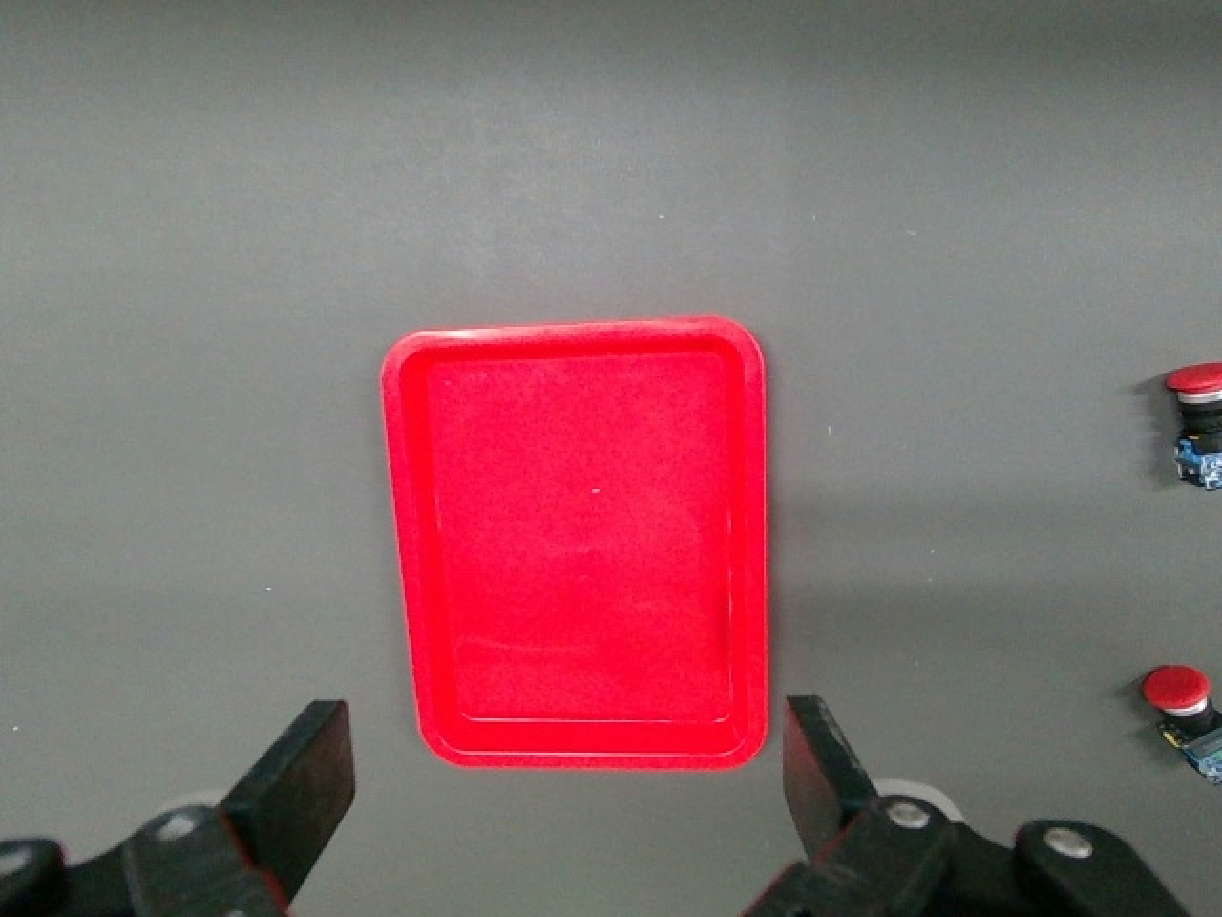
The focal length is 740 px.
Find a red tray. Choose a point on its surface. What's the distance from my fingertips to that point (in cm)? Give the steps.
Where the fingertips would meet: at (570, 746), depth ≈ 16.4 cm
Red tray: at (579, 463), depth ≈ 54.3 cm
Ahead = object depth - fingertip depth = 54.3 - 16.4 = 37.9 cm
Right of the fingertips ≈ -1.7 cm
Down from the fingertips ≈ -6.5 cm
Distance = sqrt(ahead^2 + right^2 + down^2) = sqrt(37.9^2 + (-1.7)^2 + (-6.5)^2) = 38.5 cm
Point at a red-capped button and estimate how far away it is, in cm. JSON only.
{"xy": [1177, 688], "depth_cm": 51.7}
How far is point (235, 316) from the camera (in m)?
0.547
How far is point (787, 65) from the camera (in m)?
0.480
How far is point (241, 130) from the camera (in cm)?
52.0
